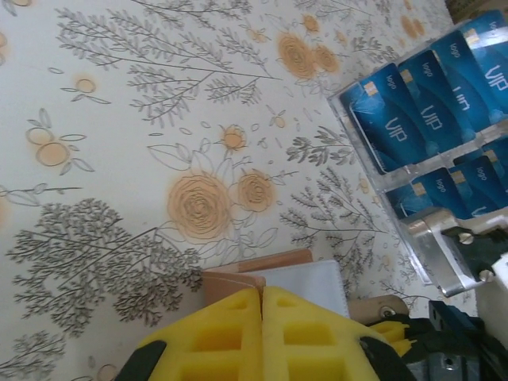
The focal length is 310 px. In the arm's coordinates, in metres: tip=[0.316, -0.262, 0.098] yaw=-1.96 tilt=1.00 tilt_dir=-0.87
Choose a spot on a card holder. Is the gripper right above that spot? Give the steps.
Card holder: at (305, 274)
Going straight down, the gripper lands at: (170, 310)
Error right in the image ≈ 0.059 m
Error up in the image ≈ 0.018 m
Image right, in the arm's axes = (cos(yaw), sin(yaw)) = (cos(-1.96), sin(-1.96)) = (-0.379, -0.925)
Image up, in the arm's axes = (-sin(yaw), cos(yaw)) = (0.925, -0.379)
Move = error right · image right + error up · image up = 0.059 · (-0.379, -0.925) + 0.018 · (0.925, -0.379) = (-0.006, -0.061) m
Goal = tip + move = (0.316, -0.262) + (-0.006, -0.061) = (0.310, -0.323) m
Distance to move = √((-0.006)² + (-0.061)²) = 0.061 m
Lined up (within 0.02 m)? 0.061 ≥ 0.02, so no
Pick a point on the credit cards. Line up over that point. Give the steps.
Credit cards: at (429, 110)
Going straight down, the gripper lands at: (170, 310)
Error right in the image ≈ 0.193 m
Error up in the image ≈ 0.160 m
Image right, in the arm's axes = (cos(yaw), sin(yaw)) = (cos(-1.96), sin(-1.96)) = (-0.379, -0.925)
Image up, in the arm's axes = (-sin(yaw), cos(yaw)) = (0.925, -0.379)
Move = error right · image right + error up · image up = 0.193 · (-0.379, -0.925) + 0.160 · (0.925, -0.379) = (0.075, -0.239) m
Goal = tip + move = (0.316, -0.262) + (0.075, -0.239) = (0.391, -0.501) m
Distance to move = √(0.075² + (-0.239)²) = 0.250 m
Already lined up (within 0.02 m)? 0.250 ≥ 0.02, so no
